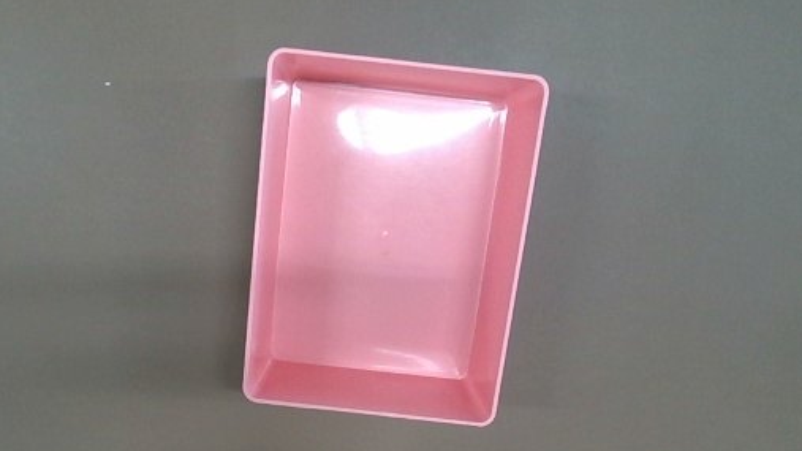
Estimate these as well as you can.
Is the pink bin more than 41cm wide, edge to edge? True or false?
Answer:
False
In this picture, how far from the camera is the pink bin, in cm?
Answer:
Looks like 62.9cm.
